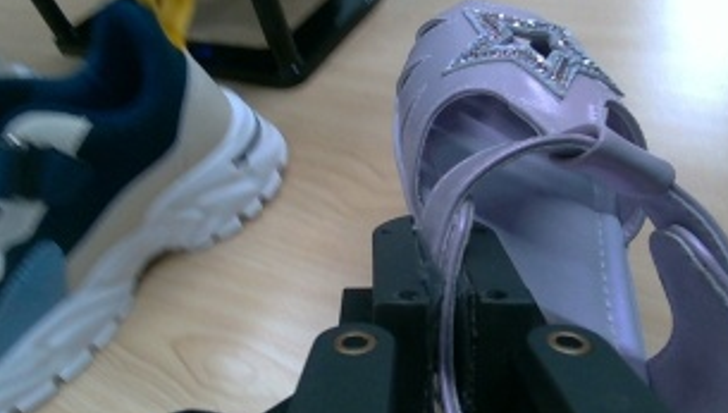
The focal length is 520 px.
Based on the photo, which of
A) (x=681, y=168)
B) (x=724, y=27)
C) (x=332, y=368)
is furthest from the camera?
(x=724, y=27)

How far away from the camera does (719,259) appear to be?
9.9 cm

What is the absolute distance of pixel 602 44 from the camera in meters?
0.316

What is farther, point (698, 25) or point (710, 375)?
point (698, 25)

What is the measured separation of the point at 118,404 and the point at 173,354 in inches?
1.11

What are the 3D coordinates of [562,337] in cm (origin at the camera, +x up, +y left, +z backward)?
(-1.8, -2.7, -7.0)

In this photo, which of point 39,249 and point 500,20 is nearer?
point 500,20

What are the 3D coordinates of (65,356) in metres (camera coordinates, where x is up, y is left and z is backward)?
(-0.065, 0.128, -0.226)

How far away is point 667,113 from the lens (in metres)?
0.264

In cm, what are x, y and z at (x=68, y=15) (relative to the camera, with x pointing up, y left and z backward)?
(19.1, 29.6, -53.9)

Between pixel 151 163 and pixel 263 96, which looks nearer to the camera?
pixel 151 163

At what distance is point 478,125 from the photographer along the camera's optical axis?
0.125 m

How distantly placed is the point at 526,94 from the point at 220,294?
0.588 ft

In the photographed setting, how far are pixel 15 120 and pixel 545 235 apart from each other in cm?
19.5

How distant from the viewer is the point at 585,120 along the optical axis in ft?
0.332

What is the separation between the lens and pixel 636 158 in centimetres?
9.7

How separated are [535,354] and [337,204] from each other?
207 millimetres

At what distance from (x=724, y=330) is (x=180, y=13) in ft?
0.800

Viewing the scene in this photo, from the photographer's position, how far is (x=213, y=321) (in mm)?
234

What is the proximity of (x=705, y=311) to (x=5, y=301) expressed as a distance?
0.236 metres

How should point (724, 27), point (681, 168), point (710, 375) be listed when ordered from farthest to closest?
point (724, 27) → point (681, 168) → point (710, 375)

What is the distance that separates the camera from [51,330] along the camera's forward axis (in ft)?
0.726

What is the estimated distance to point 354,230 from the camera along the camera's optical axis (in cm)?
25.4
